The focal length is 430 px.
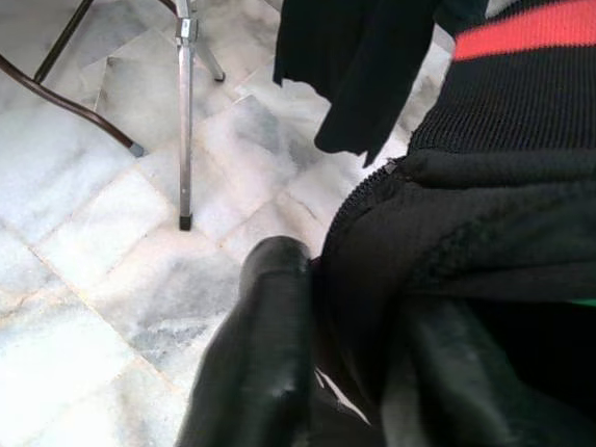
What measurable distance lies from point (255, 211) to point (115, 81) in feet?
1.597

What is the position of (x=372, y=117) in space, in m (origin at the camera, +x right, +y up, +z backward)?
(0.132, 0.184, -0.737)

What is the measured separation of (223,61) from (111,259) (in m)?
0.601

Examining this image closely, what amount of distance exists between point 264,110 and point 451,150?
1009 millimetres

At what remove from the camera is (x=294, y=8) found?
77.0 centimetres

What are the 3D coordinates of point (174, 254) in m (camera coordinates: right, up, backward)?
(-0.244, -0.062, -0.839)

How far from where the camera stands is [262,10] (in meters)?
1.248

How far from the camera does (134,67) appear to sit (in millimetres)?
1063

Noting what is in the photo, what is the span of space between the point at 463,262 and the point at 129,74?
1.143m

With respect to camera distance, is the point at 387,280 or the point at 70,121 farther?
the point at 70,121

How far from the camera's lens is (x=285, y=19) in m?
0.812

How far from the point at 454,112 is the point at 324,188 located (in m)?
0.868

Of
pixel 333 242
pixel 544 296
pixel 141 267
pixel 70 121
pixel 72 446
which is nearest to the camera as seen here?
pixel 544 296

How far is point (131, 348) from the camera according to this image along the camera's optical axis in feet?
2.448

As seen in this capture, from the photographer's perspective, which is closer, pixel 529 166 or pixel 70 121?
pixel 529 166

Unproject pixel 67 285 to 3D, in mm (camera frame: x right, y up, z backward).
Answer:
(-426, -115, -785)

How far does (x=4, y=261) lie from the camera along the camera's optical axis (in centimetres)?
79.2

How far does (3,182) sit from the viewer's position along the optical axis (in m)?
0.867

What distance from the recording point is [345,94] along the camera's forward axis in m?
0.718

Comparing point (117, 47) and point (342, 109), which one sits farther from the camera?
point (117, 47)

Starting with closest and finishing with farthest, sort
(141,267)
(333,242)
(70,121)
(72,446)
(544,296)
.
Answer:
(544,296) < (333,242) < (72,446) < (141,267) < (70,121)

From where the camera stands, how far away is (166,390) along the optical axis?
0.722 meters

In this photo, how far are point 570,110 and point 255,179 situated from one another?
0.881 metres
